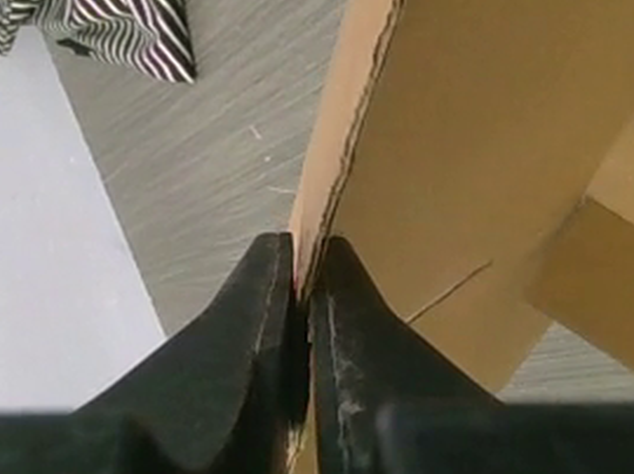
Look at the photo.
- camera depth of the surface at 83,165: 82cm.
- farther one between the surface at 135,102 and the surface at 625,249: The surface at 135,102.
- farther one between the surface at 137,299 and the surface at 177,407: The surface at 137,299.
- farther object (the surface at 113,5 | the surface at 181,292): The surface at 181,292.
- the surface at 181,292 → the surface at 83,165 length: 17cm.
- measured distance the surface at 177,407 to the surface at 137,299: 75cm.
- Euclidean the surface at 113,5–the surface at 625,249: 39cm.
